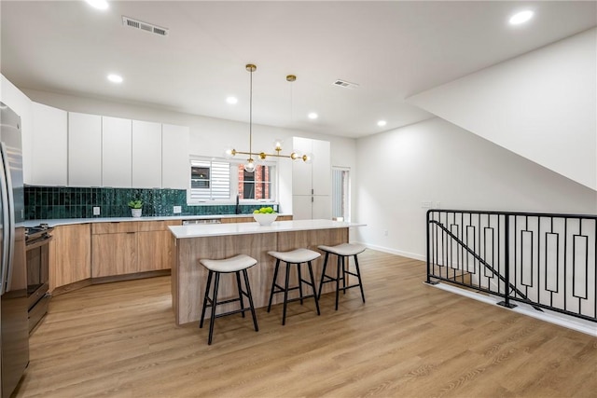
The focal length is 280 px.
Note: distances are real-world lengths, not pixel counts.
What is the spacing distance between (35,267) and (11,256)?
1376 mm

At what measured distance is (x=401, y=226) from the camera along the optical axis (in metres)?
5.97

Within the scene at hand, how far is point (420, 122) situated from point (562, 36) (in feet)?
9.43

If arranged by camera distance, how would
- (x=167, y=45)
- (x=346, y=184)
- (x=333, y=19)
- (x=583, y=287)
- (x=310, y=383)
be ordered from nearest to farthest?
(x=310, y=383)
(x=333, y=19)
(x=167, y=45)
(x=583, y=287)
(x=346, y=184)

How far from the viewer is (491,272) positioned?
4445 mm

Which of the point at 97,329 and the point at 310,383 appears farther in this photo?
the point at 97,329

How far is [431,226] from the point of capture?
17.4 ft

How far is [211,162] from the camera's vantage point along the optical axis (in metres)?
5.46

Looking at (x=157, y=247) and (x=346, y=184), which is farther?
(x=346, y=184)

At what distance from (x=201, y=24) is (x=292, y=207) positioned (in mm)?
3650

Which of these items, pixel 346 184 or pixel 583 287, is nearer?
pixel 583 287

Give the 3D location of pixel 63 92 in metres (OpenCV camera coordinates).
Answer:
(-3.45, -1.56, 4.11)

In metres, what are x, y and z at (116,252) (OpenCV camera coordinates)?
(-2.63, 0.77, 4.04)

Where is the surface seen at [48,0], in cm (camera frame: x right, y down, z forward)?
(-198, -157, 221)

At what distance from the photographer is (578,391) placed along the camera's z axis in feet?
6.03

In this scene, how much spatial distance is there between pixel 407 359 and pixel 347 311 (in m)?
0.96

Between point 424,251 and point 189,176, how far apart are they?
4.71m

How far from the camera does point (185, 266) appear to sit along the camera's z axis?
9.08 ft

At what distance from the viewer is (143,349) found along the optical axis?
231 cm

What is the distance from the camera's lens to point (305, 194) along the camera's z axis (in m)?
5.80

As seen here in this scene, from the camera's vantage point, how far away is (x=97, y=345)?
7.77 ft

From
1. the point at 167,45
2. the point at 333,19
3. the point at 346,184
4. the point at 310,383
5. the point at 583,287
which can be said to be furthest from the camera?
the point at 346,184

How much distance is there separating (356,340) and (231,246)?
153 centimetres
